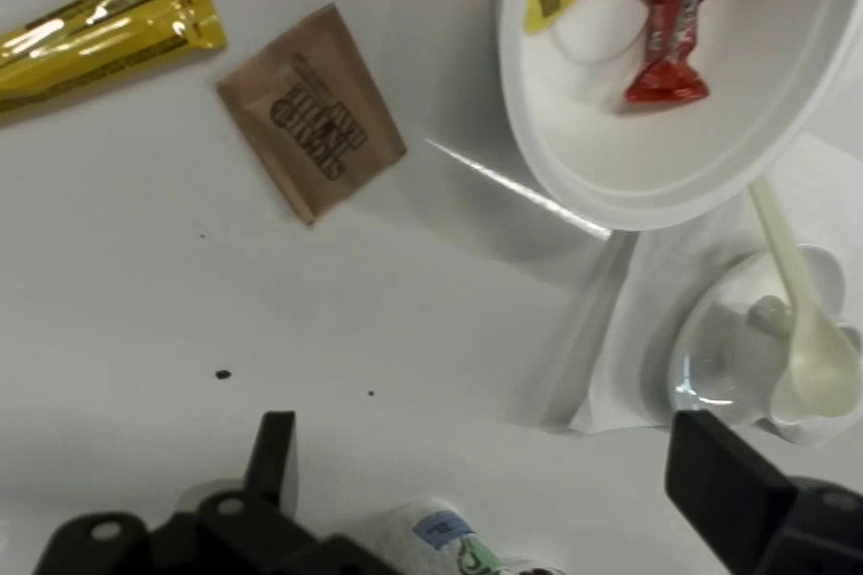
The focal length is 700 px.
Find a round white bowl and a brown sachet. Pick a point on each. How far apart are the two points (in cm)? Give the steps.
Round white bowl: at (579, 191), depth ≈ 25.3 cm
Brown sachet: at (313, 118), depth ≈ 25.5 cm
Gap in the image plane ≈ 10.0 cm
Depth gap = 25.5 - 25.3 = 0.2 cm
Distance = √(gap in the image plane² + depth gap²) = √(10.0² + 0.2²) = 10.0 cm
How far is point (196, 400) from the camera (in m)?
0.30
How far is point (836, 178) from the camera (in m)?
0.36
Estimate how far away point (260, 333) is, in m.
0.29
